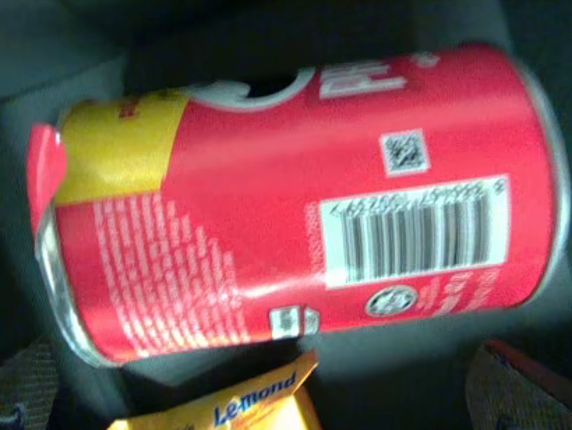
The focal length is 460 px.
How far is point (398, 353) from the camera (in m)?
0.164
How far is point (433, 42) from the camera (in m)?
0.146
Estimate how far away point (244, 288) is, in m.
0.088
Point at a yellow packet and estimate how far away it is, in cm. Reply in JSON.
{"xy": [253, 418], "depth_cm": 14.3}
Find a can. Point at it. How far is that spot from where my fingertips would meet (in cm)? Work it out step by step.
Where the fingertips would meet: pixel (254, 363), depth ≈ 9.5 cm
Can: pixel (336, 201), depth ≈ 8.5 cm
Forward = object depth − fingertip depth = 8.5 − 9.5 = -1.0 cm
Right of the fingertips ≈ 1.6 cm
Down from the fingertips ≈ -3.4 cm
Total distance = √(forward² + right² + down²) = √((-1.0)² + 1.6² + (-3.4)²) = 3.9 cm
